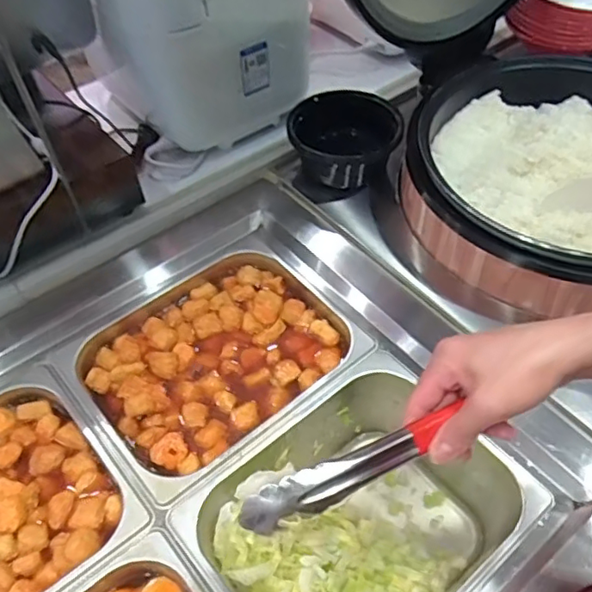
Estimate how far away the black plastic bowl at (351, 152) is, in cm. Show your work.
Edges: (286, 129), (403, 129)
True size ~ 16.9 cm
Apparent size = 403 - 286 = 117 px
Focal length ~ 580 px
Depth = focal length * true size / apparent size = 580 * 16.9 / 117 = 83.8 cm
